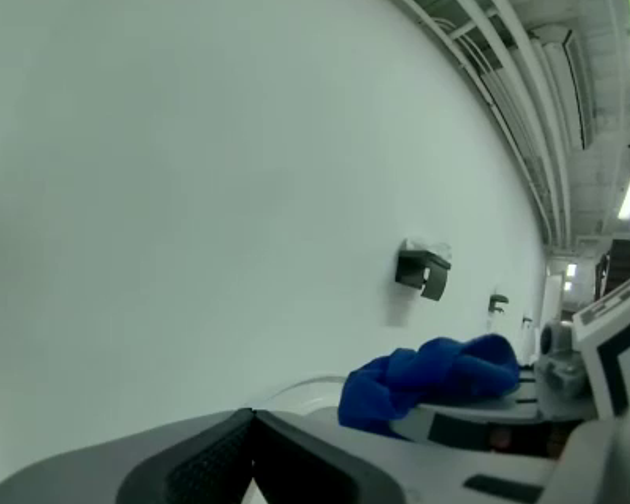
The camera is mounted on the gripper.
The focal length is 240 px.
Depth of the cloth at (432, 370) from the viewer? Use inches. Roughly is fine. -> about 5 in
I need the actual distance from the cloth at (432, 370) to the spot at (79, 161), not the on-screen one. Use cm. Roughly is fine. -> about 56 cm
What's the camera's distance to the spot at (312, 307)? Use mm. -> about 561 mm
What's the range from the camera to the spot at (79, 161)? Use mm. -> about 292 mm
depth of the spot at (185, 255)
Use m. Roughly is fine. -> about 0.40 m
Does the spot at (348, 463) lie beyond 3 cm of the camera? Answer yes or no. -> yes
